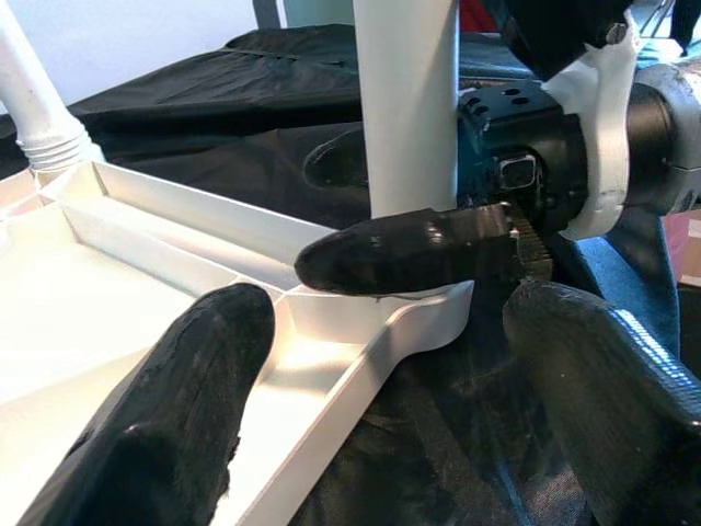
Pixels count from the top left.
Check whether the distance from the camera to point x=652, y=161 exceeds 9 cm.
Yes.
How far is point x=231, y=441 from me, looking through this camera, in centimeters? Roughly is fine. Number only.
8
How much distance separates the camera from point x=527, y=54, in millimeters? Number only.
137
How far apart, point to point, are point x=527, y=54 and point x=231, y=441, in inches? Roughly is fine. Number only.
5
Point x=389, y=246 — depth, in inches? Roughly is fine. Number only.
5
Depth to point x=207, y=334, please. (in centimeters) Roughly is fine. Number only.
7
